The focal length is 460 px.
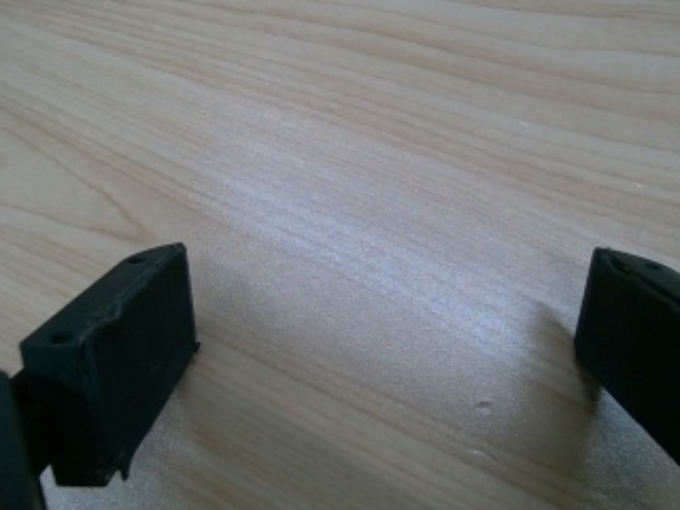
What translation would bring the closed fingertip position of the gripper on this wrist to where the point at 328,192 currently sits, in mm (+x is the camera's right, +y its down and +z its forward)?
(-13, -24, 4)

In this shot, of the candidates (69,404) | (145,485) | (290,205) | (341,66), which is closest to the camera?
(69,404)

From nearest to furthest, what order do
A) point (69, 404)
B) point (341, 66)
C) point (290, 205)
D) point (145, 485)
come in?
point (69, 404)
point (145, 485)
point (290, 205)
point (341, 66)

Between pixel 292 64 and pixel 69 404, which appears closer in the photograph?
pixel 69 404

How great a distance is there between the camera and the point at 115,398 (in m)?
0.066

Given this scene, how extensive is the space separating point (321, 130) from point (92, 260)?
6.6 cm

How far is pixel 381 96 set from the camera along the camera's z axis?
0.429ft

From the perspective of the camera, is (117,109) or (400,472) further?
(117,109)

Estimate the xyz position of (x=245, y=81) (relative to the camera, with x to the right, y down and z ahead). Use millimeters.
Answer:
(-27, -50, 134)

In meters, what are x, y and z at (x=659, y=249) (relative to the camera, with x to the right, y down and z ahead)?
(0.076, -0.001, 0.108)

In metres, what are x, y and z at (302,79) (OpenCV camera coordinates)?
(-0.011, -0.051, 0.134)

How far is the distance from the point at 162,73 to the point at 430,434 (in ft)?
0.400

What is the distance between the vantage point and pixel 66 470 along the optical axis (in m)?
0.064

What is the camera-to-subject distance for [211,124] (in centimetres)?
12.7

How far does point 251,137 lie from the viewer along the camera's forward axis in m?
0.125

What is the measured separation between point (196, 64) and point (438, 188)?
0.266 ft

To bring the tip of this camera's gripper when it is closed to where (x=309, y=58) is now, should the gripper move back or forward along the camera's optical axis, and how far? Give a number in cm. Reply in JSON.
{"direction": "forward", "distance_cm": 2.6}

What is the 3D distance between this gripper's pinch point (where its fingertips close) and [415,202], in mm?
23

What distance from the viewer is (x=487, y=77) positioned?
0.134 metres

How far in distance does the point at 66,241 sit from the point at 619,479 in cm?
13.0

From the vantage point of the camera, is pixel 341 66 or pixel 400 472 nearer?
pixel 400 472

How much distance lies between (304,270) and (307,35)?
8.0 cm

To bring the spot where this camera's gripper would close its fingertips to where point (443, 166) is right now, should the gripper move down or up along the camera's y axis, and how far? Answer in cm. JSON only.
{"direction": "up", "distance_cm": 3.2}

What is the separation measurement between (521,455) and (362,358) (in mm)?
36

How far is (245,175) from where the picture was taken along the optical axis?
0.392ft

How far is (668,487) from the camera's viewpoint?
0.282ft

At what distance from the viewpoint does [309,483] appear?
3.44 inches
